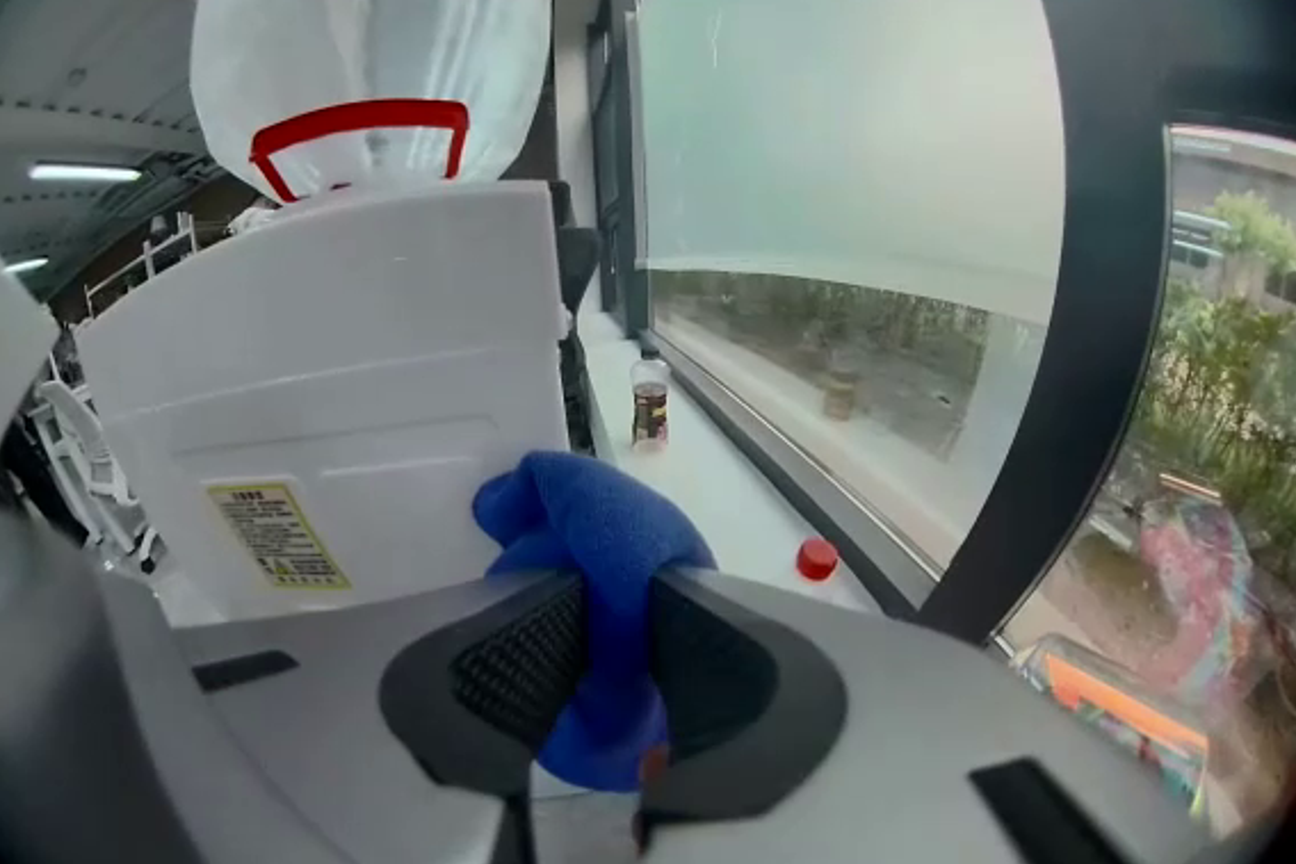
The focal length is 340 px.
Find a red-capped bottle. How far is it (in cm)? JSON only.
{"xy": [815, 559], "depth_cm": 23.9}
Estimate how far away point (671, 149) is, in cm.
107.8
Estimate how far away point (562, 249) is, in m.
0.975
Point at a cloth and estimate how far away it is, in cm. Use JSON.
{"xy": [585, 541], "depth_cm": 9.7}
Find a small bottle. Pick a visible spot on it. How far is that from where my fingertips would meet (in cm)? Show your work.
Where the fingertips would meet: at (606, 561), depth: about 10.7 cm
Small bottle: at (651, 400), depth: about 77.4 cm
Ahead = object depth - fingertip depth = 77.4 - 10.7 = 66.7 cm
Right of the fingertips: about 6.0 cm
Down from the fingertips: about -5.1 cm
Straight-line distance = sqrt(ahead^2 + right^2 + down^2) = sqrt(66.7^2 + 6.0^2 + (-5.1)^2) = 67.2 cm
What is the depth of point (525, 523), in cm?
11.3
